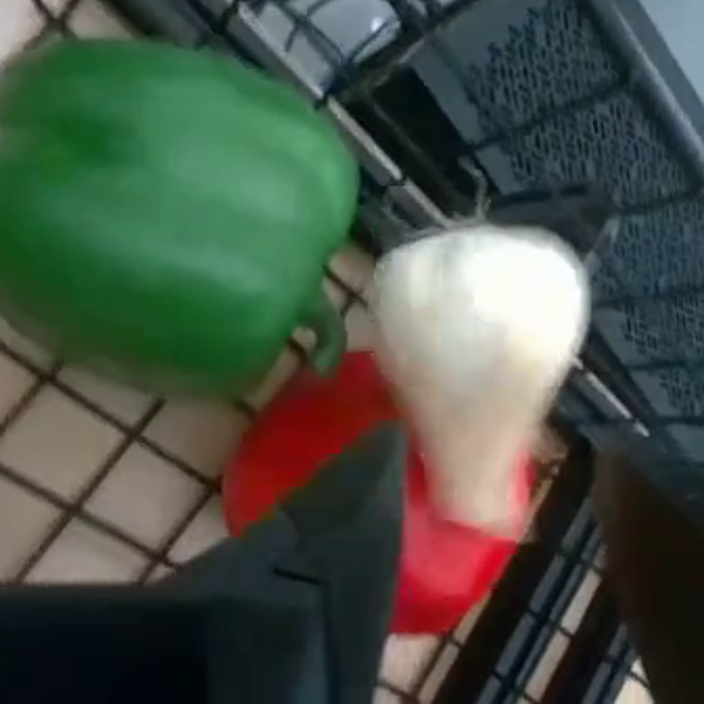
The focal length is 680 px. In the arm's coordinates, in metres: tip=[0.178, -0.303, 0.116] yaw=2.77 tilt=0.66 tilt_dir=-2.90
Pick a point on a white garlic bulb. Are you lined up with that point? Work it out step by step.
White garlic bulb: pixel (483, 370)
Where the gripper would land if lowered vertically: (344, 408)
Gap right in the image ≈ 0.014 m
Gap up in the image ≈ 0.011 m
Image right, in the arm's axes = (cos(yaw), sin(yaw)) = (cos(2.77), sin(2.77)) = (-0.932, 0.363)
Image up, in the arm's axes = (-sin(yaw), cos(yaw)) = (-0.363, -0.932)
Move = gap right × image right + gap up × image up = 0.014 × (-0.932, 0.363) + 0.011 × (-0.363, -0.932) = (-0.017, -0.005) m
Target = tip + move = (0.178, -0.303) + (-0.017, -0.005) = (0.161, -0.308) m
Distance to move = √((-0.017)² + (-0.005)²) = 0.018 m
Lined up (within 0.02 m)? 0.018 < 0.02, so yes
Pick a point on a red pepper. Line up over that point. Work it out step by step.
Red pepper: pixel (287, 441)
Where the gripper would land if lowered vertically: (344, 408)
Gap right in the image ≈ -0.012 m
Gap up in the image ≈ -0.009 m
Image right, in the arm's axes = (cos(yaw), sin(yaw)) = (cos(2.77), sin(2.77)) = (-0.932, 0.363)
Image up, in the arm's axes = (-sin(yaw), cos(yaw)) = (-0.363, -0.932)
Move = gap right × image right + gap up × image up = -0.012 × (-0.932, 0.363) + (-0.009) × (-0.363, -0.932) = (0.014, 0.004) m
Target = tip + move = (0.178, -0.303) + (0.014, 0.004) = (0.192, -0.299) m
Distance to move = √(0.014² + 0.004²) = 0.015 m
Lined up already (within 0.02 m)? 0.015 < 0.02, so yes
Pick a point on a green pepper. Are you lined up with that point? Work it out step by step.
Green pepper: pixel (149, 216)
Where the gripper would land if lowered vertically: (344, 408)
Gap right in the image ≈ -0.048 m
Gap up in the image ≈ 0.038 m
Image right, in the arm's axes = (cos(yaw), sin(yaw)) = (cos(2.77), sin(2.77)) = (-0.932, 0.363)
Image up, in the arm's axes = (-sin(yaw), cos(yaw)) = (-0.363, -0.932)
Move = gap right × image right + gap up × image up = -0.048 × (-0.932, 0.363) + 0.038 × (-0.363, -0.932) = (0.031, -0.053) m
Target = tip + move = (0.178, -0.303) + (0.031, -0.053) = (0.209, -0.356) m
Distance to move = √(0.031² + (-0.053)²) = 0.061 m
Lined up (within 0.02 m)? 0.061 ≥ 0.02, so no
